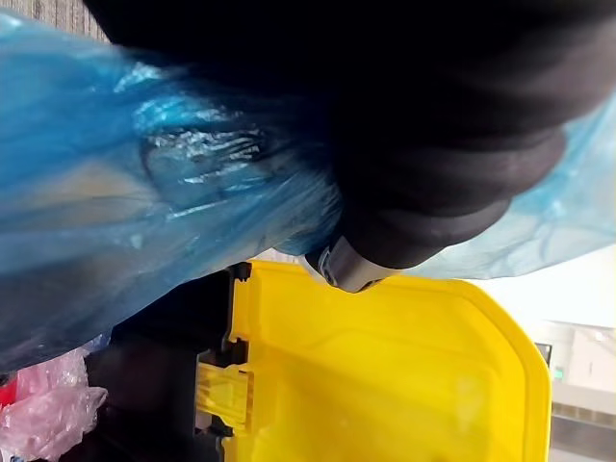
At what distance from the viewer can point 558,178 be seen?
10.0 cm

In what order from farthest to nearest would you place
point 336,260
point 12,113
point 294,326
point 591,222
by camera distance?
point 294,326
point 591,222
point 336,260
point 12,113

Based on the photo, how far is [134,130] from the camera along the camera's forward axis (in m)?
0.074

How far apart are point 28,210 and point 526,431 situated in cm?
28.7

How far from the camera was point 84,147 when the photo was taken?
72mm

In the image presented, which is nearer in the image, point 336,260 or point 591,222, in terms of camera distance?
point 336,260

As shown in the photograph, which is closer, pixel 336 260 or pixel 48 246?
pixel 48 246

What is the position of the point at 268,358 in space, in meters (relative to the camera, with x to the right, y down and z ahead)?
(-0.048, 0.118, 0.290)

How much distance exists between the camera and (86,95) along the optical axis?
69 mm

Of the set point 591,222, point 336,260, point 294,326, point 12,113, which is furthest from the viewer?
point 294,326

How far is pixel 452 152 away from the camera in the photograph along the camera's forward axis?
0.066m

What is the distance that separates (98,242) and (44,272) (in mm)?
14

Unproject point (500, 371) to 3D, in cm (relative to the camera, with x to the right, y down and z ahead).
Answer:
(12.0, 8.6, 19.1)

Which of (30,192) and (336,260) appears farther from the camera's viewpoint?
(336,260)

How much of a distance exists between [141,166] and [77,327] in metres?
0.044

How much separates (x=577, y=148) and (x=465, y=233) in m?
0.046

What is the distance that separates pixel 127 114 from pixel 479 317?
0.205m

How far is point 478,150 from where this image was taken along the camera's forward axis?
0.064 meters

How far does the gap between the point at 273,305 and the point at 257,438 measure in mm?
135

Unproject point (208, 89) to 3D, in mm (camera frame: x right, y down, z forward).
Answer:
(-27, -38, 74)

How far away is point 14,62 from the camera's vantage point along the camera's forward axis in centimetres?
6.2

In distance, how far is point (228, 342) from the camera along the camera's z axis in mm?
288

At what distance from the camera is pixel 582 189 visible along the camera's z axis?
133 millimetres
